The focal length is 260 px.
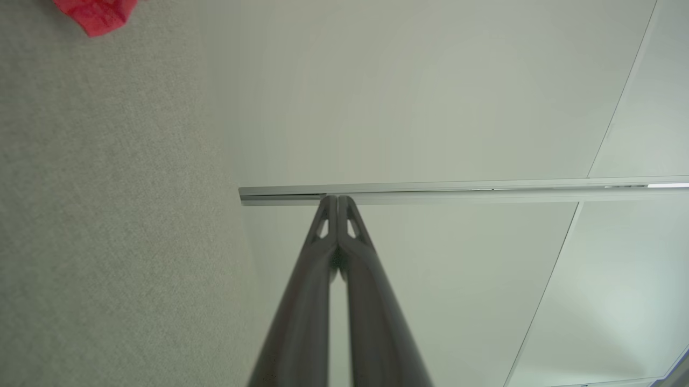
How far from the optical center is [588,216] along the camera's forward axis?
0.710 meters

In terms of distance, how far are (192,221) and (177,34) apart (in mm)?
181

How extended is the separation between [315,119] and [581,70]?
2.026 feet

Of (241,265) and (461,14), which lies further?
(461,14)

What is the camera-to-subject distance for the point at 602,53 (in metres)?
0.553

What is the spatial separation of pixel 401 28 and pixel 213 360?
663 mm

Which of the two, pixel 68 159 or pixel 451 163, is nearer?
pixel 68 159

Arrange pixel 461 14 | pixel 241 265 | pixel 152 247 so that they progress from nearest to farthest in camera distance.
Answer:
pixel 152 247 < pixel 241 265 < pixel 461 14

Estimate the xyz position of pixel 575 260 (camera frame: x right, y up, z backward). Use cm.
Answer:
(69.4, -22.0, -76.7)

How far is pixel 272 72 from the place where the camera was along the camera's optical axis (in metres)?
0.598

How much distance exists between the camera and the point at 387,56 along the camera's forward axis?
586 mm

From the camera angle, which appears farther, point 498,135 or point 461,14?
point 498,135

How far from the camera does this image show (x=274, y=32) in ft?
1.854

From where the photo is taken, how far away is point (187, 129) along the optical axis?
0.843 ft

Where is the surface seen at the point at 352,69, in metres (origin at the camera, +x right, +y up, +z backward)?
(0.020, 0.268, -0.597)

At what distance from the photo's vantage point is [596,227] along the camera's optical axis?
2.360ft

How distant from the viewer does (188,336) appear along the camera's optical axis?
9.55 inches

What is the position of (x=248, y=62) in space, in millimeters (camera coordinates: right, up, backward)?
(-212, 280, -582)

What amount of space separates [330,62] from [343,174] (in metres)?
0.273

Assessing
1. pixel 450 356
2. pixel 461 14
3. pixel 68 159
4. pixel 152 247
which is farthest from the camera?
pixel 450 356

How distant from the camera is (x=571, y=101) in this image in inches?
23.54

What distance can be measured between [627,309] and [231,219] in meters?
1.228

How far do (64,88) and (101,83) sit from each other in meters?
0.026
